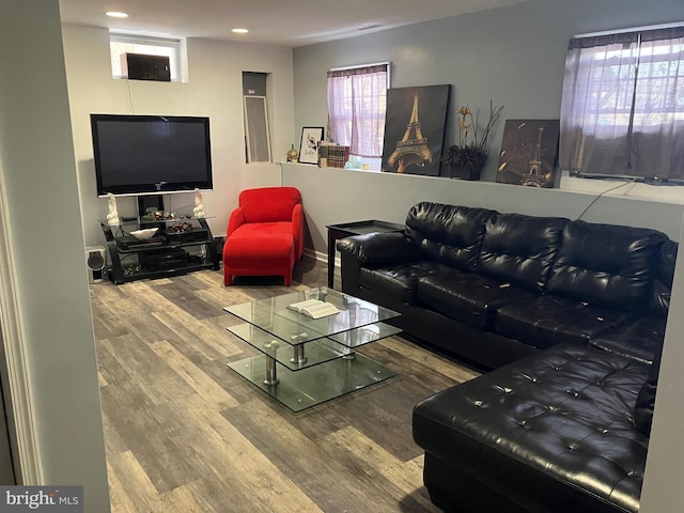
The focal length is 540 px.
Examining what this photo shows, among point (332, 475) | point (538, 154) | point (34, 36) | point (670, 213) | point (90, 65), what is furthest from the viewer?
point (90, 65)

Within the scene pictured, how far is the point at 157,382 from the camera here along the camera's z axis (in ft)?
10.4

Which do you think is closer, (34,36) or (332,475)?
(34,36)

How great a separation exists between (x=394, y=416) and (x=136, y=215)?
3904 millimetres

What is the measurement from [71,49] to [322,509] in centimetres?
471

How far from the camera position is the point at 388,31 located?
5082mm

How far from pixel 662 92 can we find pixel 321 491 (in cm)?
303

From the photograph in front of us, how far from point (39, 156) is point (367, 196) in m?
4.20

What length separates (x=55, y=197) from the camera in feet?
4.07

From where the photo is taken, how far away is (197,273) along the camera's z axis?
551 cm

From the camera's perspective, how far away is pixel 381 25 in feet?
16.0

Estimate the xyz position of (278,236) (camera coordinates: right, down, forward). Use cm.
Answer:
(-61, -19, 511)

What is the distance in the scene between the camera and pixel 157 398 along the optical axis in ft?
9.78

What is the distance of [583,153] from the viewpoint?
3.70 metres

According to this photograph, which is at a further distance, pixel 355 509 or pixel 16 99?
pixel 355 509

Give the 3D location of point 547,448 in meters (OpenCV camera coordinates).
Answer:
(0.66, 0.62, 1.73)

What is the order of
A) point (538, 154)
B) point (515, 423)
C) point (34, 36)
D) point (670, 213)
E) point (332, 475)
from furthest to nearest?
point (538, 154), point (670, 213), point (332, 475), point (515, 423), point (34, 36)

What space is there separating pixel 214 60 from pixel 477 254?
3.68 meters

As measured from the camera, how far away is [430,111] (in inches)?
187

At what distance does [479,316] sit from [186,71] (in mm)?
4177

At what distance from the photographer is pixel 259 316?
3.20 m

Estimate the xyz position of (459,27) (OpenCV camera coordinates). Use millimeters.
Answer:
(974, -1908, 4461)

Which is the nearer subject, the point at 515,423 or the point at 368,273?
the point at 515,423
